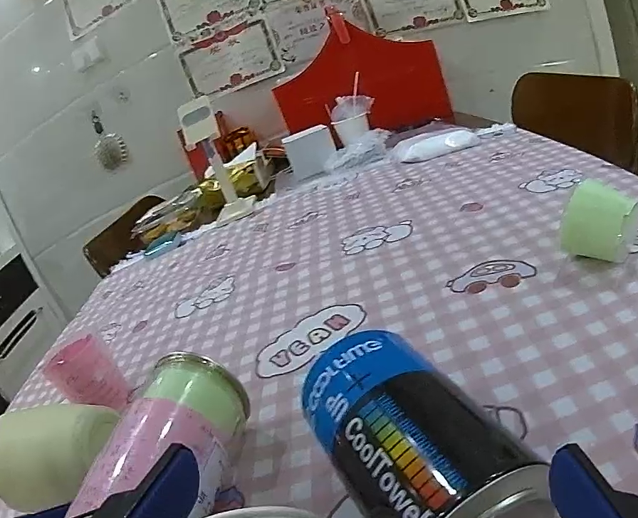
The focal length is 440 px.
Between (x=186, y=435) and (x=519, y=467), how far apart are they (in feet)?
0.52

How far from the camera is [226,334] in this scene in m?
0.40

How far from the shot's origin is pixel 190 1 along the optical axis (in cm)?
110.5

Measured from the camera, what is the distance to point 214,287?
0.52 meters

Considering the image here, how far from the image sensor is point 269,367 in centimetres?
32.7

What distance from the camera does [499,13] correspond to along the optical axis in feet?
3.63

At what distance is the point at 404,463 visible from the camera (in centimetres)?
12.9

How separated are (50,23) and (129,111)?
0.47 m

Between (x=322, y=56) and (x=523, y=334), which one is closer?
(x=523, y=334)

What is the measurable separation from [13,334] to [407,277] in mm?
1407

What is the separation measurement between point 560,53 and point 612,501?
1.47 meters

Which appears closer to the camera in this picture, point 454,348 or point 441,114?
point 454,348

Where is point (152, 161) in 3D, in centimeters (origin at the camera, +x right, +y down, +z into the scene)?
(-52.0, -31.6, 129.0)

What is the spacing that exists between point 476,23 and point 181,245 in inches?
40.75

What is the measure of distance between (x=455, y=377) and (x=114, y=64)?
4.451ft

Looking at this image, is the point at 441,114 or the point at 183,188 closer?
the point at 441,114

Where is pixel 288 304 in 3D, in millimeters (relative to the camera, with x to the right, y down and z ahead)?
(-29, 42, 409)

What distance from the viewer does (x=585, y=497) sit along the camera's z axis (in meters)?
0.07

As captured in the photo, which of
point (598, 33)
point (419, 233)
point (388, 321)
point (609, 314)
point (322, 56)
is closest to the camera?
point (609, 314)

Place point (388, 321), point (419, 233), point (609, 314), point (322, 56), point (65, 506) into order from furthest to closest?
1. point (322, 56)
2. point (419, 233)
3. point (388, 321)
4. point (609, 314)
5. point (65, 506)

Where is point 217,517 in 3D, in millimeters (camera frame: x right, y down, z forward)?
(-36, 84, 125)

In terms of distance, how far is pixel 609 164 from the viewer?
450mm

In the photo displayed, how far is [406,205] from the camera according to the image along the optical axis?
0.54 meters
